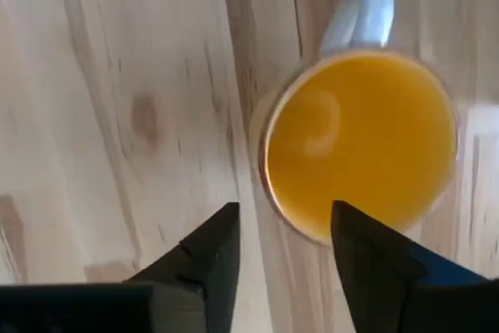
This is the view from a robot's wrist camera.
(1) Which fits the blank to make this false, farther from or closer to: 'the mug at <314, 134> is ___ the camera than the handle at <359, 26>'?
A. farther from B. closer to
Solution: B. closer to
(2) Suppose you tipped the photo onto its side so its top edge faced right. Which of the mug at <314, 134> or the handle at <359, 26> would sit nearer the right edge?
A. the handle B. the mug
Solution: A. the handle
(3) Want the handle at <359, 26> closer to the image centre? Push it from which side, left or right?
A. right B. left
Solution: A. right
